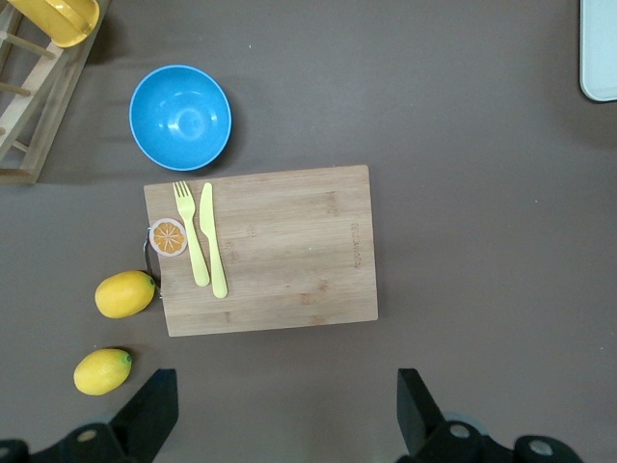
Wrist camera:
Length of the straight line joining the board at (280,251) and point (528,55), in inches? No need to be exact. Straight line: 18 inches.
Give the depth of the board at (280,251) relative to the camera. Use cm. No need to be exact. Roughly 56 centimetres.
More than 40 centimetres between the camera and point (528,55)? yep
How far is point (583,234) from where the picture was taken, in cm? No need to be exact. Estimated at 57 centimetres.
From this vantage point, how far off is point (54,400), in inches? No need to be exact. Maybe 24 inches.
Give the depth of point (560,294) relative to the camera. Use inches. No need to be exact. Roughly 23 inches.
